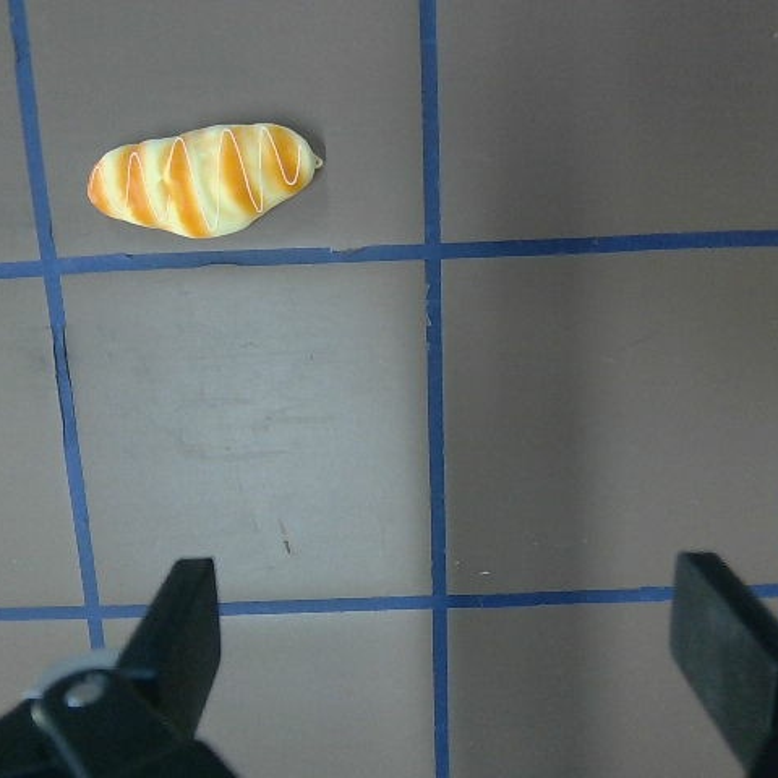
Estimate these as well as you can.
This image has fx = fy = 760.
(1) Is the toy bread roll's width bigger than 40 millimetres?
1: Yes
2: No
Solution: 1: Yes
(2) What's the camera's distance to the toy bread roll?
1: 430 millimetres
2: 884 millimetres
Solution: 1: 430 millimetres
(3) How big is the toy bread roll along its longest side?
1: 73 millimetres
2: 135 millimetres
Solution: 2: 135 millimetres
